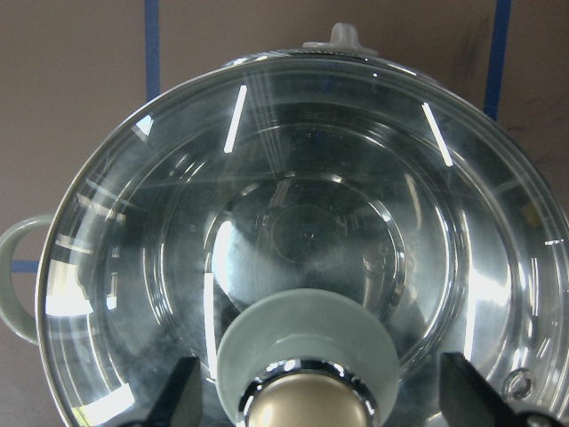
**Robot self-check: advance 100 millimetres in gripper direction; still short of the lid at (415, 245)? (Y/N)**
N

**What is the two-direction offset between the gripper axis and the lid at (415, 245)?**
right by 2.4 inches, up by 1.3 inches

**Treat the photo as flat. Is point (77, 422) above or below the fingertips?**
below

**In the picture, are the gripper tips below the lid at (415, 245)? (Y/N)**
Y

